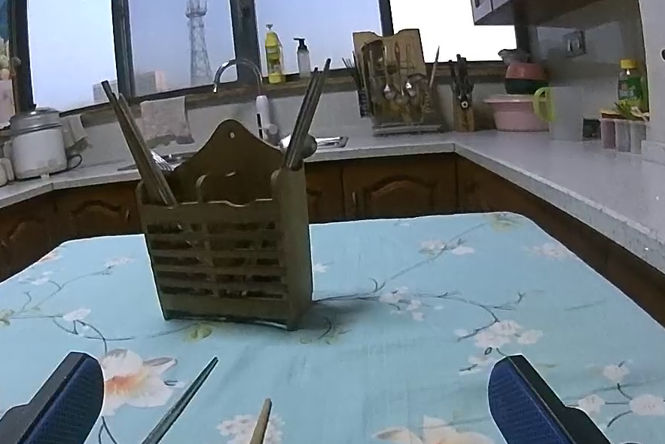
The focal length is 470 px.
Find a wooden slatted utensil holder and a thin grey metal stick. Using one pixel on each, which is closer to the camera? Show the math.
Wooden slatted utensil holder: pixel (230, 253), depth: about 40.4 cm
Thin grey metal stick: pixel (151, 441), depth: about 25.8 cm
Compare the depths: 25.8 < 40.4
Answer: thin grey metal stick
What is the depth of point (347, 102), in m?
1.876
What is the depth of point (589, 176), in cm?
64.8
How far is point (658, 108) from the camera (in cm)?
67.7
